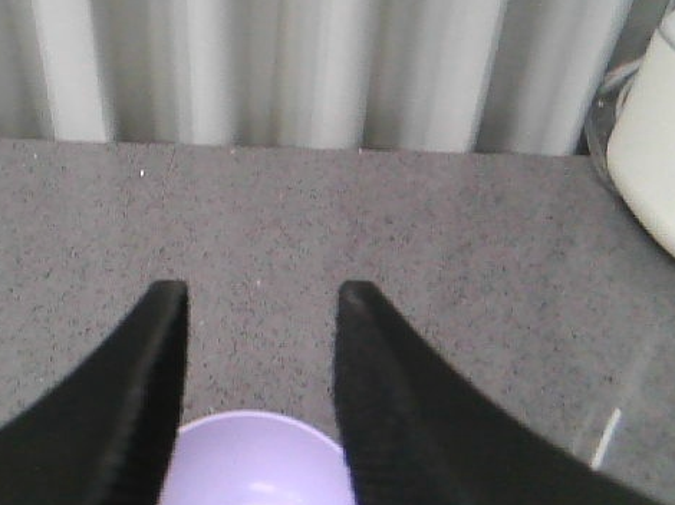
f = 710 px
how to center the jaws on the bowl at (244, 465)? left or right, up or down, how much
[1] 1 cm to the left, then 23 cm down
[2] 1 cm to the left, then 23 cm up
[1] 1 cm to the left, then 23 cm down
How far is the bowl at (244, 465) from me, looking through this camera?
[1] 40 cm
[2] 20 cm
[3] 10 cm
[1] 40 cm
